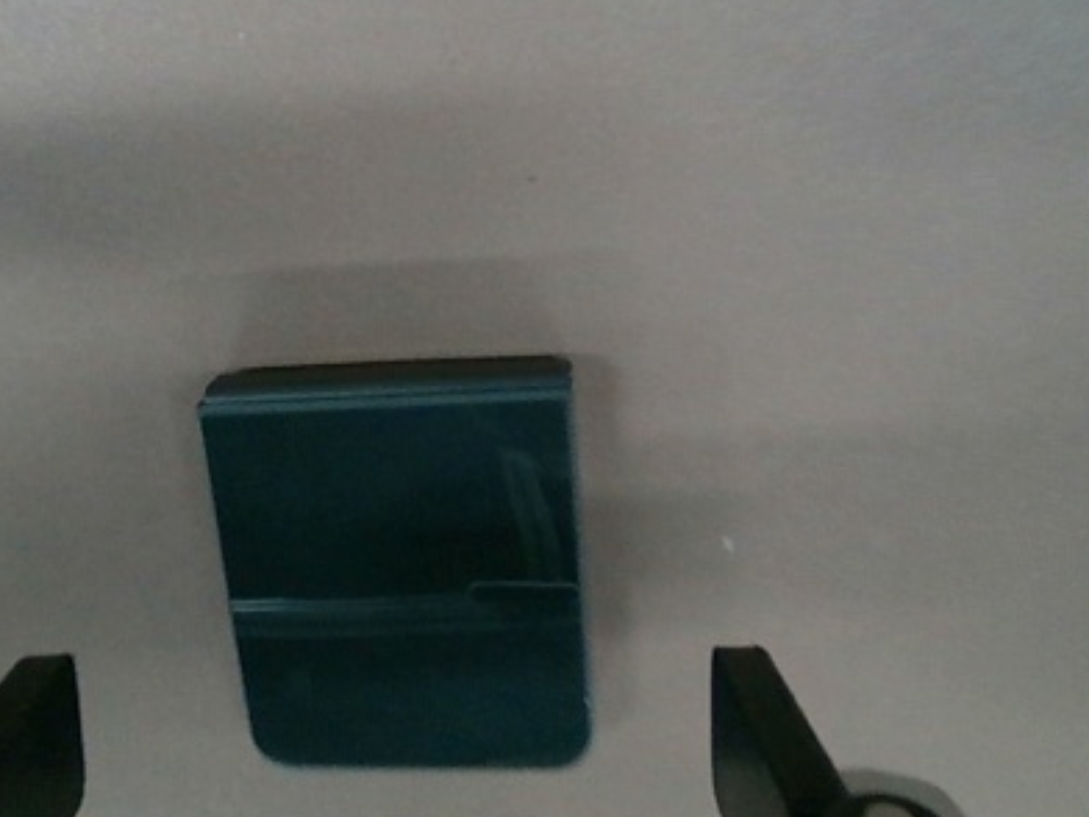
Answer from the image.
width of the phone in scene (cm)	7
